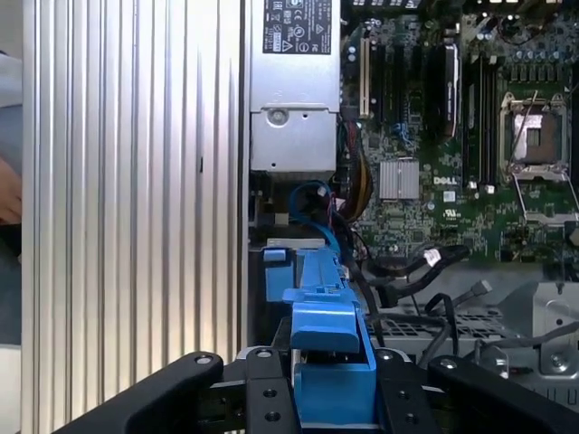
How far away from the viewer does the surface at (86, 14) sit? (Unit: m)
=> 0.427
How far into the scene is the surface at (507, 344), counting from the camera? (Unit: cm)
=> 29.4
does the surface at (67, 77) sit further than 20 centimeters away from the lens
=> yes
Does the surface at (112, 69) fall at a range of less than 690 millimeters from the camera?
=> yes
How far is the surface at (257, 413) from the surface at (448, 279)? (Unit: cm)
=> 38.9
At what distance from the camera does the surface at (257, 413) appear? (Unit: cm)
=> 8.2
